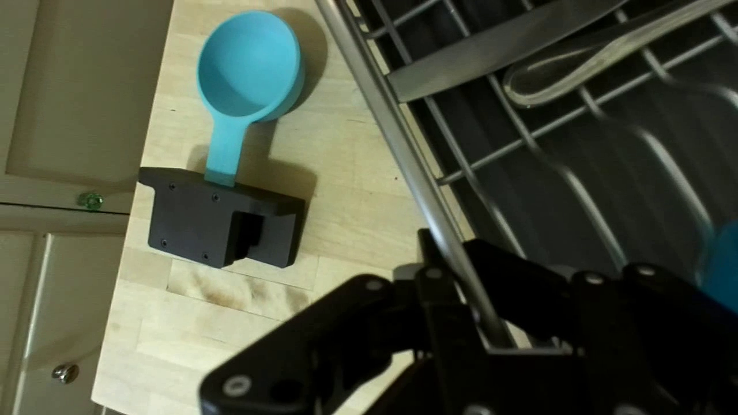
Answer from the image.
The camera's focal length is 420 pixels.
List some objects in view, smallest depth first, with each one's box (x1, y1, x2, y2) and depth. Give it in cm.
- metal knife: [503, 0, 735, 107]; 21.0 cm
- metal knife: [387, 0, 627, 102]; 21.8 cm
- blue plastic object: [197, 11, 304, 187]; 28.1 cm
- white cabinet: [0, 0, 172, 213]; 62.7 cm
- white cabinet: [0, 205, 127, 415]; 66.0 cm

